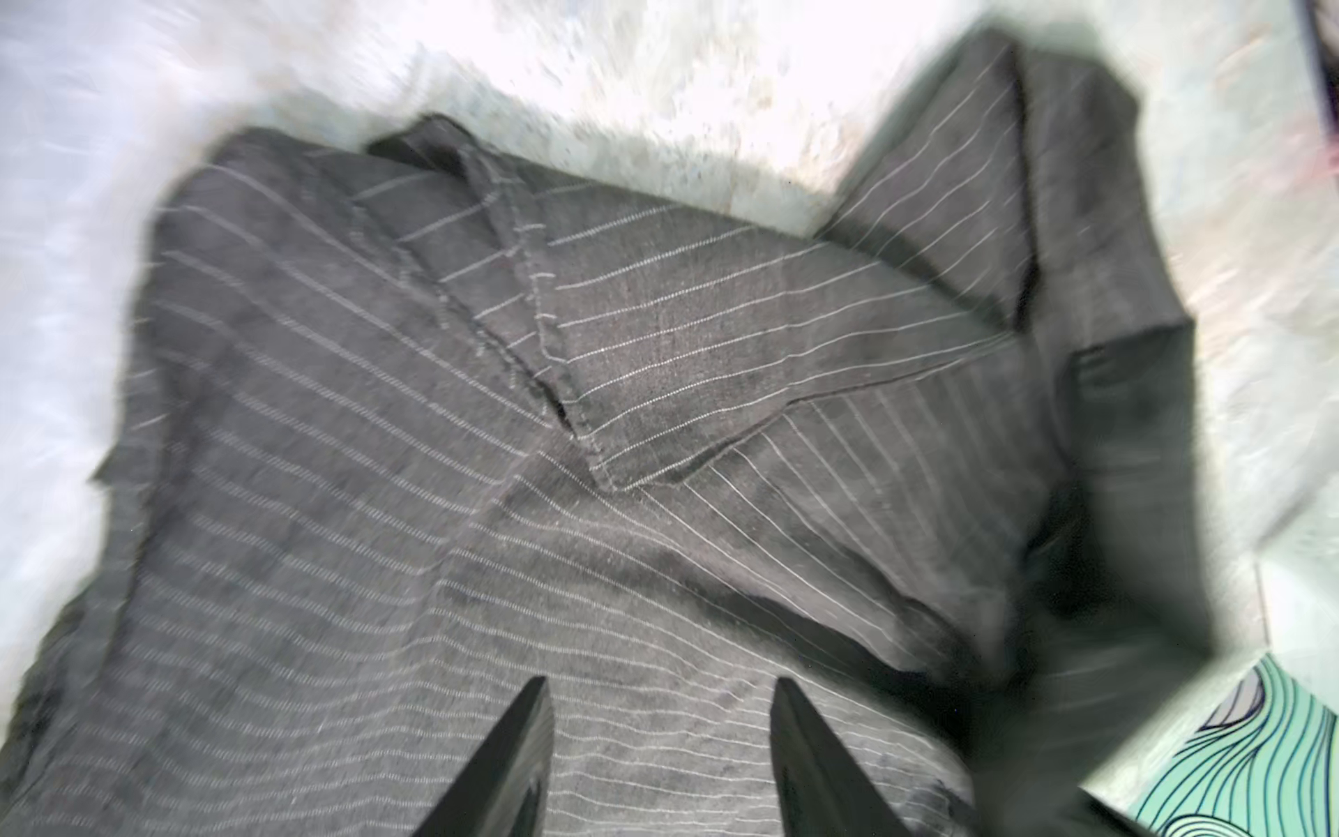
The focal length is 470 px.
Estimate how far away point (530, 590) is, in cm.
19.5
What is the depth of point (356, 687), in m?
0.184
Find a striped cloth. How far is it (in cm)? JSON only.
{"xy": [532, 423], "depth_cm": 16.9}
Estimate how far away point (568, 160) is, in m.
0.144
